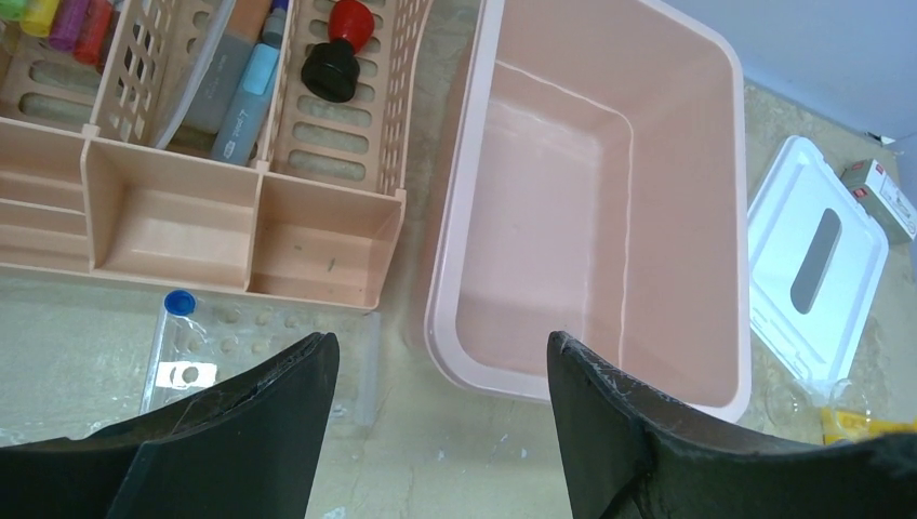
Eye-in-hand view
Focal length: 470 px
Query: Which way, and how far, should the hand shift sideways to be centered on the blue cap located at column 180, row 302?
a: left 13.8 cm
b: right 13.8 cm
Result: a
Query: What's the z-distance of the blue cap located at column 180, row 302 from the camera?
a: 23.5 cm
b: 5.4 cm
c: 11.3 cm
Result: a
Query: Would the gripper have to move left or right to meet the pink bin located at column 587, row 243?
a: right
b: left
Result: a
